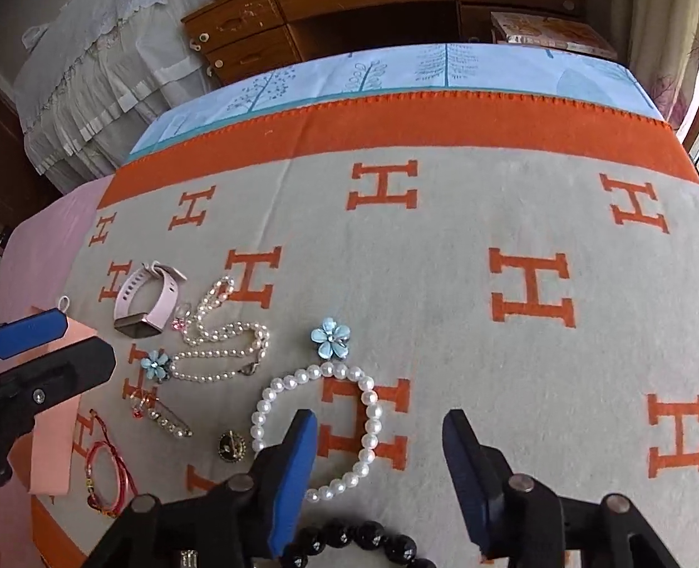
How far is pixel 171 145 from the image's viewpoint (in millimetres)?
365

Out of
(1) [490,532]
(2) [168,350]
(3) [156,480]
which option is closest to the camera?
(1) [490,532]

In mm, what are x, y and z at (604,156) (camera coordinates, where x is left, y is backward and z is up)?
(-181, -185, 102)

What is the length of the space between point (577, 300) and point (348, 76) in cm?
30.5

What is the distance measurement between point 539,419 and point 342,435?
0.097 metres

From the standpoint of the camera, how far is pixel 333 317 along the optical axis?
188 mm

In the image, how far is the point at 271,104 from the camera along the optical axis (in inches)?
12.86

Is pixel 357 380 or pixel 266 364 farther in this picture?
pixel 266 364

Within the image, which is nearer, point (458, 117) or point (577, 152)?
point (577, 152)

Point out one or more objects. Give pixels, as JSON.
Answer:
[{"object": "pearl bracelet", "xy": [318, 430]}]

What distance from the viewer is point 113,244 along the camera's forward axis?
0.309 m

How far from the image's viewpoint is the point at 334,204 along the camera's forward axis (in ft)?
0.739

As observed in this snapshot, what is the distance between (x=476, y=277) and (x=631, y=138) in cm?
19.7

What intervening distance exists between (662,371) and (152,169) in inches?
19.72

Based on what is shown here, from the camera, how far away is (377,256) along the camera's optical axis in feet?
0.645

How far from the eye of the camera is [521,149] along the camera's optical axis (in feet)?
0.674

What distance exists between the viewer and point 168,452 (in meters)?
0.181

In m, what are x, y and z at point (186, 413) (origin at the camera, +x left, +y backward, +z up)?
(0.107, -0.189, -0.079)
